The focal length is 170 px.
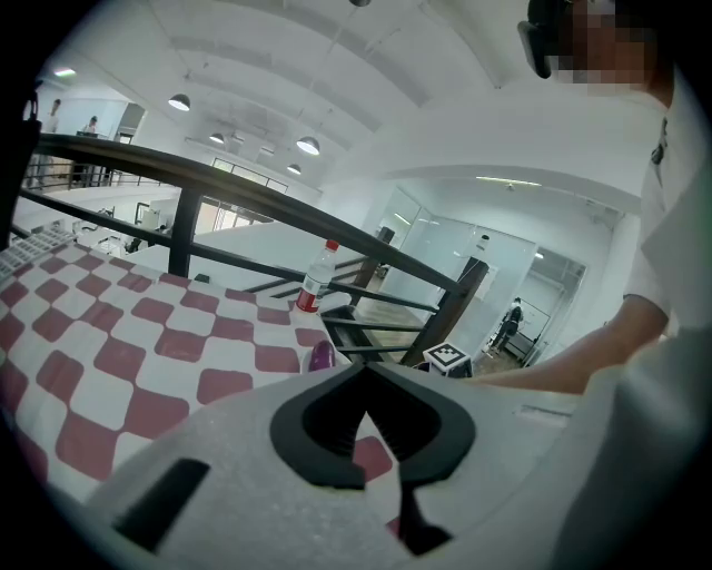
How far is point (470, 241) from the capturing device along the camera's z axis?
3.29 metres

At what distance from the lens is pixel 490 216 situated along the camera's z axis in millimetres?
2890

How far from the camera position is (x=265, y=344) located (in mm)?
321

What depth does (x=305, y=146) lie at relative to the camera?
2.91m

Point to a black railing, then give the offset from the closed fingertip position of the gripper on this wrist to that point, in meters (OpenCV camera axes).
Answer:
(256,199), offset (-0.306, -0.295, 0.298)

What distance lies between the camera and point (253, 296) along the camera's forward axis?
17.46 inches

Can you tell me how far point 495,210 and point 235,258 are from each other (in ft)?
13.67

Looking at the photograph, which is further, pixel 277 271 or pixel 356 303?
pixel 356 303

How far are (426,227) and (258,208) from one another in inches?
179.64

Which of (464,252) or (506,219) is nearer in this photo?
(506,219)

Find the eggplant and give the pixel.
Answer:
[319,356]

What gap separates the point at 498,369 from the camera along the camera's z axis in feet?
10.15

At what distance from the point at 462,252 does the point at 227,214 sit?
7.18 meters

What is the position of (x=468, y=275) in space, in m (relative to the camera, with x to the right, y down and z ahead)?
(0.940, -0.075, 1.324)

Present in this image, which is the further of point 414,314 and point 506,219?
point 414,314

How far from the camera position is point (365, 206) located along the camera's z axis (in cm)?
337.8

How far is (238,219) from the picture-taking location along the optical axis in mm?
4755

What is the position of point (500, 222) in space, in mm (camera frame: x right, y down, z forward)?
(2807, -1254, 2725)

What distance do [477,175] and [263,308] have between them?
7.651ft
